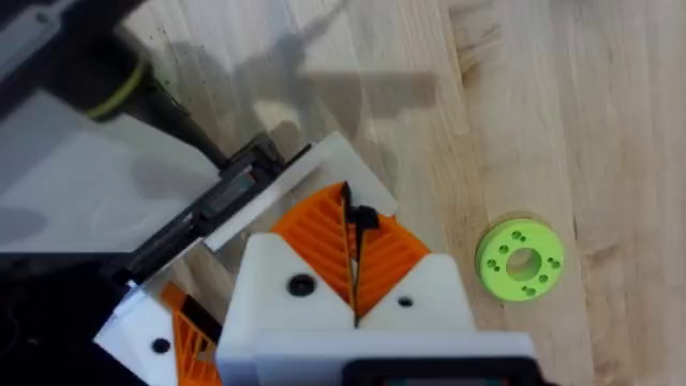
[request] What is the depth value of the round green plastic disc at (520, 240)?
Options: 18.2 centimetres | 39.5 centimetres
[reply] 39.5 centimetres
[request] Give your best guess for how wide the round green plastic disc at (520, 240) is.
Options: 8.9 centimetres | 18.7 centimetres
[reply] 8.9 centimetres
